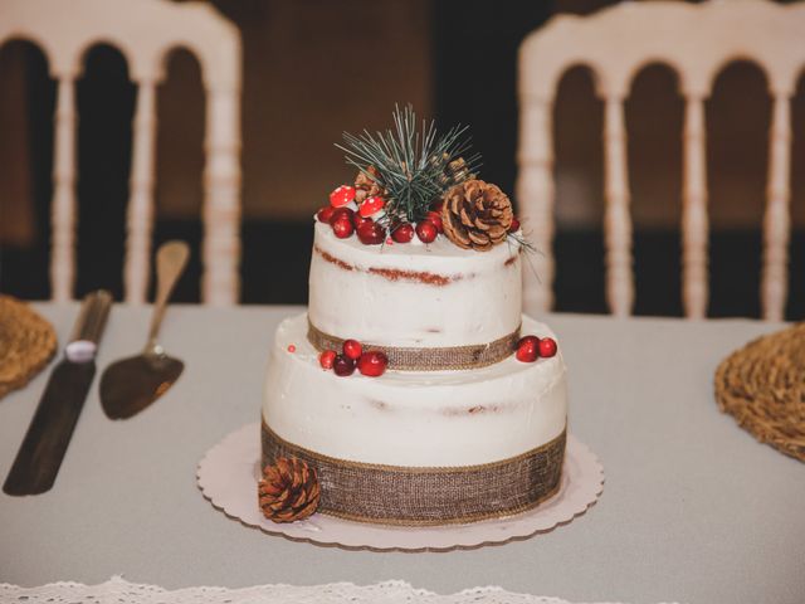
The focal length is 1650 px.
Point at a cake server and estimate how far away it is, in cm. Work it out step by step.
Pixel: (152, 359)
Edges: (123, 418), (183, 242)
Size in pixels = sqrt((183 - 123)**2 + (418 - 242)**2) = 186 px
Real size ~ 15.1 cm
Depth = focal length * real size / size in pixels = 1650 * 15.1 / 186 = 134.0 cm
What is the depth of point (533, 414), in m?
1.114
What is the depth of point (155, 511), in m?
1.107
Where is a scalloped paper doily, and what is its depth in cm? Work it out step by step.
Pixel: (243, 476)
Edges: (201, 491), (594, 502)
Size in pixels = sqrt((594 - 201)**2 + (502 - 491)**2) = 393 px
Real size ~ 26.6 cm
Depth = focal length * real size / size in pixels = 1650 * 26.6 / 393 = 111.7 cm
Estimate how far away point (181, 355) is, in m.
1.392
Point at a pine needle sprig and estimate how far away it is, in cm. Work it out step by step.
Pixel: (411, 162)
Edges: (336, 146), (478, 167)
Size in pixels = sqrt((478 - 336)**2 + (167 - 146)**2) = 144 px
Real size ~ 9.8 cm
Depth = focal length * real size / size in pixels = 1650 * 9.8 / 144 = 112.3 cm
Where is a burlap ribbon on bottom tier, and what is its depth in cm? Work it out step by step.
Pixel: (428, 485)
Edges: (264, 467), (556, 487)
Size in pixels = sqrt((556 - 264)**2 + (487 - 467)**2) = 293 px
Real size ~ 19.5 cm
Depth = focal length * real size / size in pixels = 1650 * 19.5 / 293 = 109.8 cm
